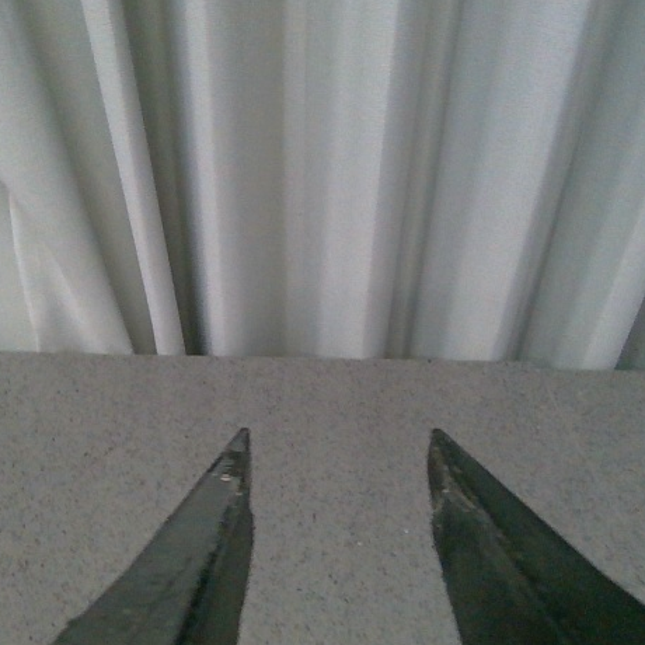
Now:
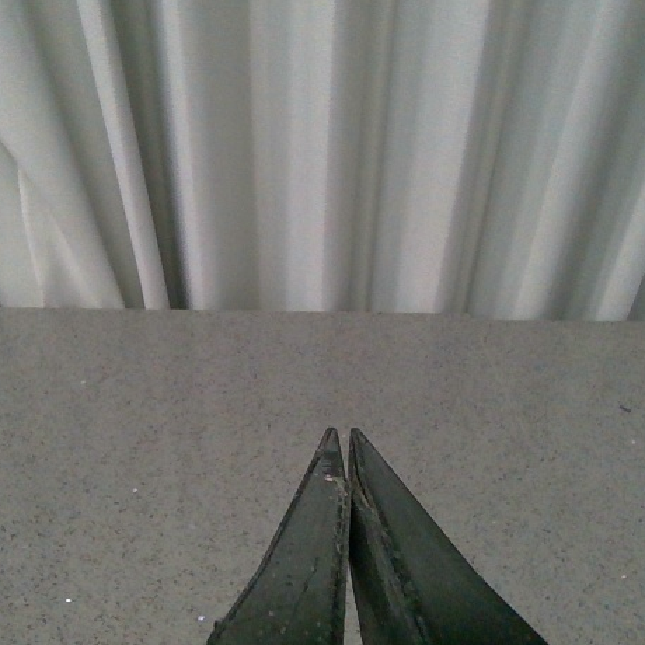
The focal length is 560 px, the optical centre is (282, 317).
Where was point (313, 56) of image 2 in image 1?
[366, 64]
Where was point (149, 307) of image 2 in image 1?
[161, 353]
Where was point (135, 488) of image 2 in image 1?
hidden
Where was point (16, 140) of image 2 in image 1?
[5, 163]
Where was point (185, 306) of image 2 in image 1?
[204, 353]
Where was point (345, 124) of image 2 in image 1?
[400, 145]
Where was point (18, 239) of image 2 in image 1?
[10, 274]
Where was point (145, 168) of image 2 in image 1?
[158, 194]
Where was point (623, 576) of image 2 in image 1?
out of view
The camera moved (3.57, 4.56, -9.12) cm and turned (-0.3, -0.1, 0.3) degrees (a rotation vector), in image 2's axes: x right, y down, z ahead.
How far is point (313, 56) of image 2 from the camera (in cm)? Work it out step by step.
Same point in image 1: (366, 64)
Lens distortion: small
Without the rotation = (366, 64) rotated by (0.3, 0.1, -0.3) degrees = (366, 60)
Shift in x = 366 - 313 = 53 px
Pixels from centre = 366 - 282 = 84 px
Depth = (focal length * move right - pixels from centre * move ahead) / shift = (560 * 3.57 - 84 * (-9.12)) / 53 = (1999.2 - (-766.08)) / 53 = 2765.28 / 53 = 52.2 cm
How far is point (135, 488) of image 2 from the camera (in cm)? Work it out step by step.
Same point in image 1: hidden, so can't triangulate
Depth by eye ≈ 43.4 cm
